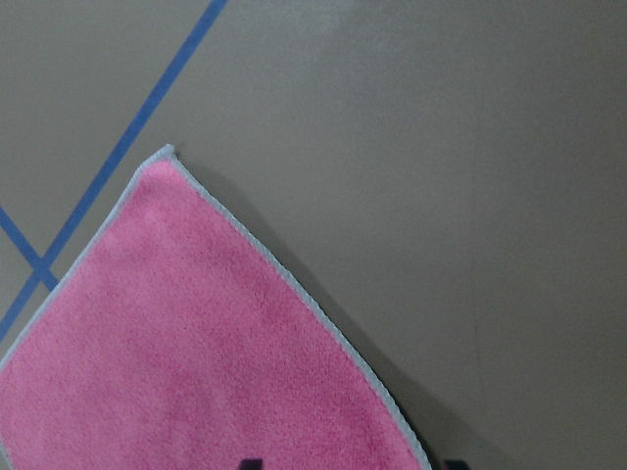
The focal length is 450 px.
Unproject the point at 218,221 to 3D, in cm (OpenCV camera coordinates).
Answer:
(-5.4, -0.7, 25.9)

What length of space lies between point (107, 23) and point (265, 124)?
152 mm

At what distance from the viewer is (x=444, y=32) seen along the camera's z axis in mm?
222

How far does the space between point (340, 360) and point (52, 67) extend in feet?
0.966

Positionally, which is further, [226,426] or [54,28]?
[54,28]

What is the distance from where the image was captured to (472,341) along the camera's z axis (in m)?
0.207

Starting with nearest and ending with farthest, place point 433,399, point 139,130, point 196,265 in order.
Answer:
point 433,399 < point 196,265 < point 139,130

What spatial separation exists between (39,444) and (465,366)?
284mm

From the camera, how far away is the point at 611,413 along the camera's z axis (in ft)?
0.606

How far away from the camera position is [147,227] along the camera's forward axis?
0.278 m

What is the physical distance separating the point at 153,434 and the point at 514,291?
21.6 cm

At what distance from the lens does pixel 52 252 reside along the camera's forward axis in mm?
314

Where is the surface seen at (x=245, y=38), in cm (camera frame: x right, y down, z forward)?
(-4.0, -11.5, 26.6)

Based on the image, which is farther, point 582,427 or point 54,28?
point 54,28

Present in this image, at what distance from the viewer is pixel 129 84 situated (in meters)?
0.298

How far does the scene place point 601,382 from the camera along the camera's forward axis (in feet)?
0.613

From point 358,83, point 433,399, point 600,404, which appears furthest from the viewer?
point 358,83

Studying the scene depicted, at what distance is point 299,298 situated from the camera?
23.7 centimetres

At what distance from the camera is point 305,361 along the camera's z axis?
23.3 cm

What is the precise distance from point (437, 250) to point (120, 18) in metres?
0.261

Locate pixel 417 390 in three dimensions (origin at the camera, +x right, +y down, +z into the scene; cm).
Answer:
(4.9, 7.5, 21.4)

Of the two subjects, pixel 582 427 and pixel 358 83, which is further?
pixel 358 83

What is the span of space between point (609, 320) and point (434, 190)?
9.2cm
